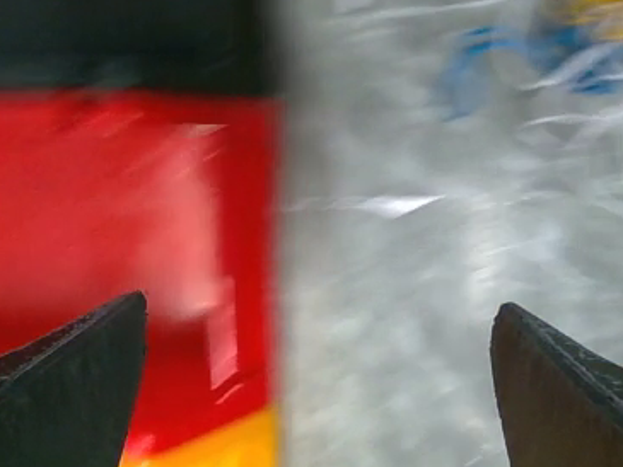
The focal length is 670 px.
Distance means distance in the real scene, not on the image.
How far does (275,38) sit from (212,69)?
2.21 inches

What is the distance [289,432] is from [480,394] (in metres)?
0.090

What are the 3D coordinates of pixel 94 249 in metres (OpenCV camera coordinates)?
(-0.093, 0.007, 0.293)

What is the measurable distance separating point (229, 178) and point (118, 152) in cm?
6.7

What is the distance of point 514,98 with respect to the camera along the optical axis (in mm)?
281

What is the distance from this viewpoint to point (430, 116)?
28.3 centimetres

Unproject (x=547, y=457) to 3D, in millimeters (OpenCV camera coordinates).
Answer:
(39, 37, 108)

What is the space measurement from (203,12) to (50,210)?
106 millimetres

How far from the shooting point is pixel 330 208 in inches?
11.44

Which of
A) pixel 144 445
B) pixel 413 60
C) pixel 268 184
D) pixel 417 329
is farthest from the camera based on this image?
pixel 417 329

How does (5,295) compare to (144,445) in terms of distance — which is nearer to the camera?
(144,445)

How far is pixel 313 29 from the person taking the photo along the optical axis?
278mm

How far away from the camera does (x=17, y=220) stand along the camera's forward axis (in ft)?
0.957

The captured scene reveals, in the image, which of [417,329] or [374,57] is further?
[417,329]

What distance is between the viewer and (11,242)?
293mm

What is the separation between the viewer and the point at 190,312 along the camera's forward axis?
0.296 meters

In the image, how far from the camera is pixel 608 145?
283 mm
